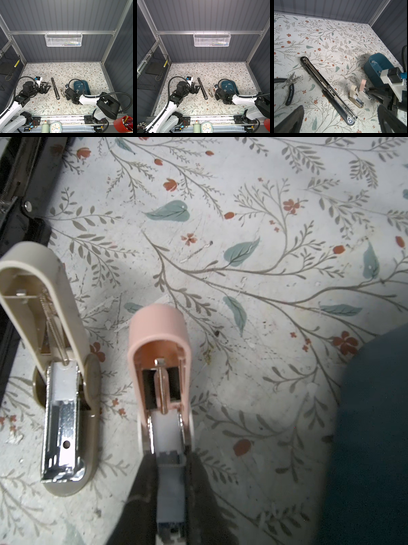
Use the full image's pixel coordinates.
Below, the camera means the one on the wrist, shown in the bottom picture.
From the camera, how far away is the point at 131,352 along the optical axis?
73 mm

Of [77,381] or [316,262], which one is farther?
[316,262]

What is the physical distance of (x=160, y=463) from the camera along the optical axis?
8.4cm

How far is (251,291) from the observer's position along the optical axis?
0.16 metres

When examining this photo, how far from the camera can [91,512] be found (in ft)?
0.37

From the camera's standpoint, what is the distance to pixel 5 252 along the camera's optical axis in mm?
117

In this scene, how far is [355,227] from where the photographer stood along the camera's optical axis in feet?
0.64

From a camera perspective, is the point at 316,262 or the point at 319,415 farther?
the point at 316,262

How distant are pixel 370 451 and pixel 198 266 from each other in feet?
0.43

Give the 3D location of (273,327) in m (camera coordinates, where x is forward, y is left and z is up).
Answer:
(0.159, -0.044, 0.008)

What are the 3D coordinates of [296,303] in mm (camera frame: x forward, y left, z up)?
(167, -62, 24)

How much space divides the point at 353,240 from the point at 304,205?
0.146ft

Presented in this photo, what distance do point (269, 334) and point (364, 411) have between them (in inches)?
2.39

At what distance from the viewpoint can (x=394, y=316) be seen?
0.579ft

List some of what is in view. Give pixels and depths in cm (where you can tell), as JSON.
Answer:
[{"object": "pale grey staple strip", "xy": [171, 489], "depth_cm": 7.3}, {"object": "beige stapler", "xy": [59, 355], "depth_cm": 10.6}, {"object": "pink stapler", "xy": [161, 355]}]

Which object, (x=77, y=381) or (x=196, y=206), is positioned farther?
(x=196, y=206)

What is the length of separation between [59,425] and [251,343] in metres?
0.12

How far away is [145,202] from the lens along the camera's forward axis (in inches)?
6.67
